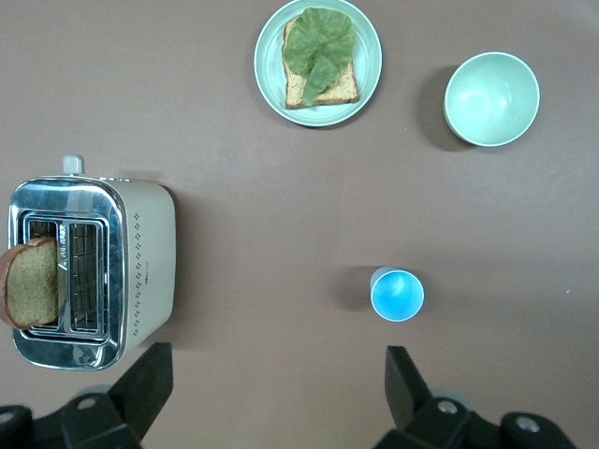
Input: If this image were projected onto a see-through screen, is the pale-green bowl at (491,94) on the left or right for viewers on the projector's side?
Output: Right.
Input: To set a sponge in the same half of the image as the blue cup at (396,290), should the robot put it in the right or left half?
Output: Right.
